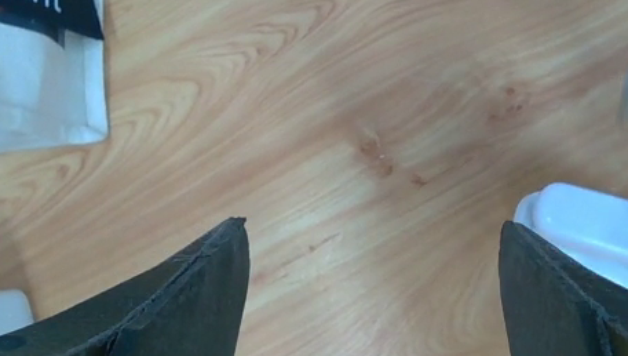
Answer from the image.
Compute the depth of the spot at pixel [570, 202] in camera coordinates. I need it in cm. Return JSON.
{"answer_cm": 27.8}
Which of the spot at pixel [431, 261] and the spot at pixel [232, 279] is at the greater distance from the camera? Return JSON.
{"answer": "spot at pixel [431, 261]"}
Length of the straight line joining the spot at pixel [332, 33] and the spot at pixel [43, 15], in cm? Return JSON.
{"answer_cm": 16.5}
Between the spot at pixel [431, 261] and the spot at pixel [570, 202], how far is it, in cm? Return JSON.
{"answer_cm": 10.1}
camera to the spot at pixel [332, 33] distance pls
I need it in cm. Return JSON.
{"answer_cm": 37.6}
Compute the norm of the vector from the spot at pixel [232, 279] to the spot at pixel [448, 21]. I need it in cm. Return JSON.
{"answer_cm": 27.8}
